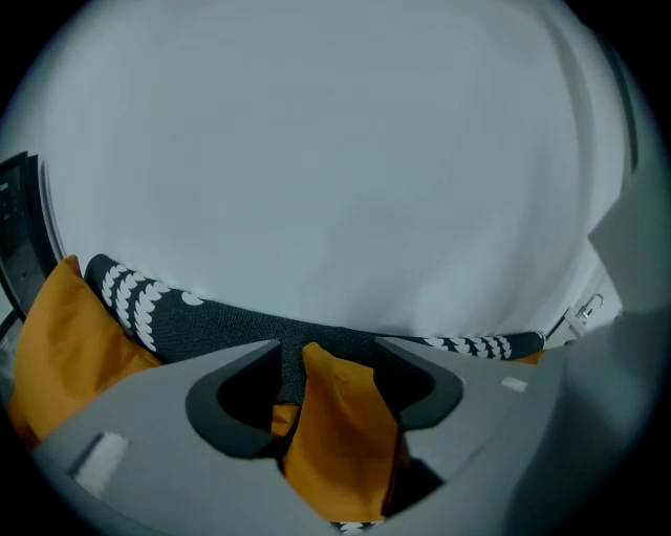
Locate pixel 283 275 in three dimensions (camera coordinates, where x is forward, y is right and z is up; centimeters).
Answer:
(17.9, -6.1, -1.1)

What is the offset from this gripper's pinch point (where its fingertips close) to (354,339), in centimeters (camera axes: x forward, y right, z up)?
(8.8, 1.7, -4.3)

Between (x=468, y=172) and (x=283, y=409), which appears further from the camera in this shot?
(x=283, y=409)

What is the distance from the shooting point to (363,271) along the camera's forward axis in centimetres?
18.0

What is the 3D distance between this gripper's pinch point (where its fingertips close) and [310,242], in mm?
100

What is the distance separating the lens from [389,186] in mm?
137

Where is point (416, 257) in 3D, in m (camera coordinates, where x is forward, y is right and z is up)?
(0.173, 0.095, 0.012)

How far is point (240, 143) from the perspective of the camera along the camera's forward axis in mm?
111

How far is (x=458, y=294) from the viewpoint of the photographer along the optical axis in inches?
8.13

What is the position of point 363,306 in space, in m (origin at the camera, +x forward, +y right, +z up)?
(0.206, 0.037, -0.053)

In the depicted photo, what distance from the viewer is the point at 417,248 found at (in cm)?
16.8

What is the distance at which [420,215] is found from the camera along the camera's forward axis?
15.0 centimetres

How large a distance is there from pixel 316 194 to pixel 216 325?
0.201 metres

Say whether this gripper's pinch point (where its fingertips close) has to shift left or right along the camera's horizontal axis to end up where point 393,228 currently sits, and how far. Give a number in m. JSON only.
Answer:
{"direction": "right", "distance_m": 0.052}

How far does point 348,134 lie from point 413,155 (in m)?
0.063

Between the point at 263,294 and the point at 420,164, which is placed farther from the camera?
the point at 263,294

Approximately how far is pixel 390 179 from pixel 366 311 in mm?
163

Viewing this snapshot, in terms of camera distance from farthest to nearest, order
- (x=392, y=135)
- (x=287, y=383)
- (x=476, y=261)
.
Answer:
(x=476, y=261) → (x=287, y=383) → (x=392, y=135)

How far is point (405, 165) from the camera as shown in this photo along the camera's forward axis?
0.417 ft

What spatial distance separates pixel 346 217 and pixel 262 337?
17.5 centimetres

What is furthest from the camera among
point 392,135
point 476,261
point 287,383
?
point 476,261

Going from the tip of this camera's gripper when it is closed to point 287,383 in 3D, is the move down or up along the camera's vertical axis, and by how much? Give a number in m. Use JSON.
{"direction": "down", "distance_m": 0.075}

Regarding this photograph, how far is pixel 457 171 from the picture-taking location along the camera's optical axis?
4.98 inches

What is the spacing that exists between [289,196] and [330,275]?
0.314ft

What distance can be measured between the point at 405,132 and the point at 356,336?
0.241m

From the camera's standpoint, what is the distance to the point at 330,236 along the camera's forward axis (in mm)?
159
